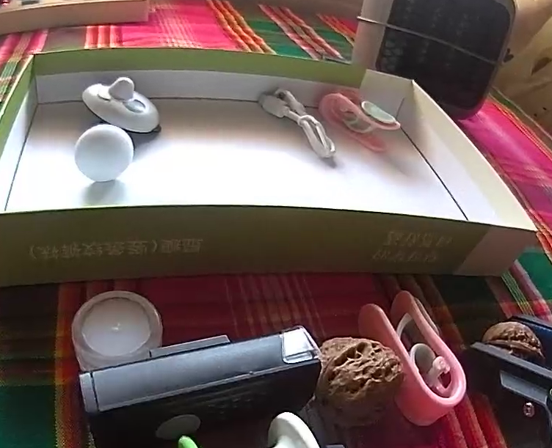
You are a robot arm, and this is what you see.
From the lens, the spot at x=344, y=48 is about 44.7 cm away.
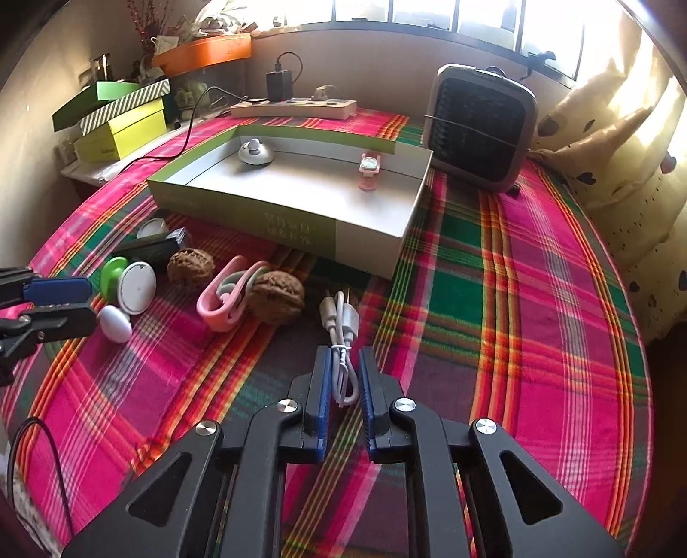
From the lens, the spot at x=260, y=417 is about 7.2 cm away.
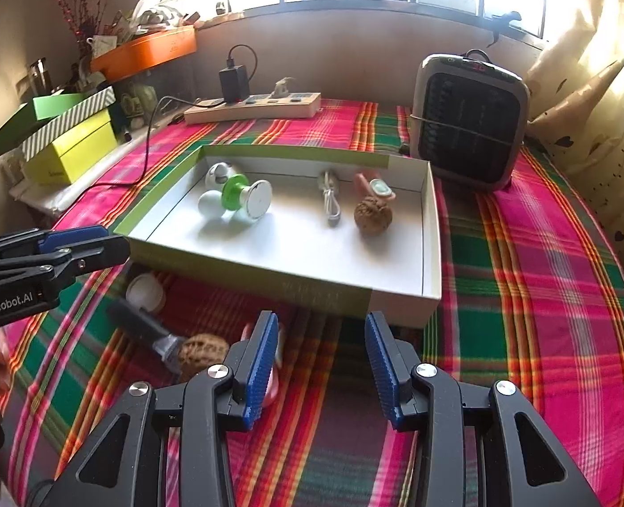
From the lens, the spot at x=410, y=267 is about 18.4 cm away.
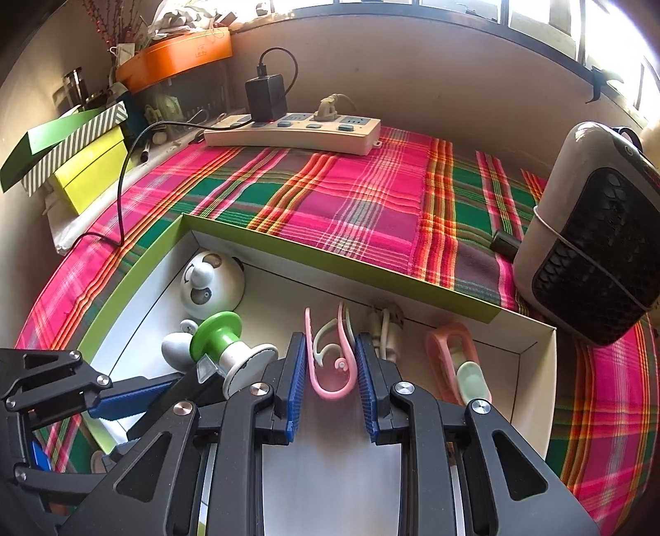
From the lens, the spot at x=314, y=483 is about 8.8 cm away.
